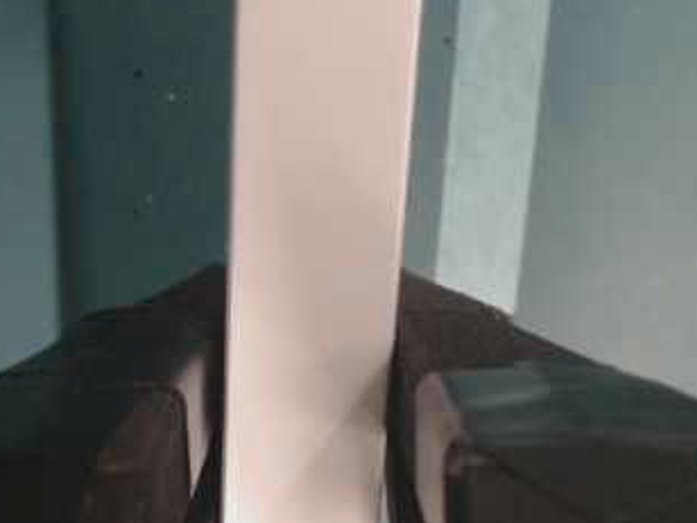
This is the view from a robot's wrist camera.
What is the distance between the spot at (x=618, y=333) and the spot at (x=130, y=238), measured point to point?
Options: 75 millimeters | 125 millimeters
75 millimeters
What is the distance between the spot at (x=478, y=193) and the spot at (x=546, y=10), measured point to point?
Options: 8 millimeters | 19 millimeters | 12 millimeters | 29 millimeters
29 millimeters
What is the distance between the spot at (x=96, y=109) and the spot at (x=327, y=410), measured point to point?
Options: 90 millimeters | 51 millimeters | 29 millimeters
90 millimeters
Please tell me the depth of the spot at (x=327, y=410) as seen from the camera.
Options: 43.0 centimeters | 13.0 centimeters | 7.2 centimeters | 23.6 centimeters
13.0 centimeters
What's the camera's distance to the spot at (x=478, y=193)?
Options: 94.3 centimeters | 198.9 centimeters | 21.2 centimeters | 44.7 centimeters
21.2 centimeters
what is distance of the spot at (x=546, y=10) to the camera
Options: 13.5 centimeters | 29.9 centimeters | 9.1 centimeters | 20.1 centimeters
20.1 centimeters
